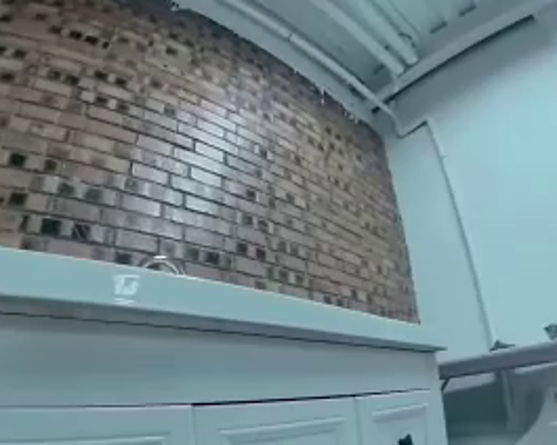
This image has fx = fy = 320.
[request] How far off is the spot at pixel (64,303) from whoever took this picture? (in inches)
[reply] 11.0in
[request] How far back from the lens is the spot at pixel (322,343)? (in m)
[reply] 0.497m
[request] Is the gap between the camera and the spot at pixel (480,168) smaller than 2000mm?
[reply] yep
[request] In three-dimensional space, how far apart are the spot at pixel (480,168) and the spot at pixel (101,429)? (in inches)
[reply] 76.2in
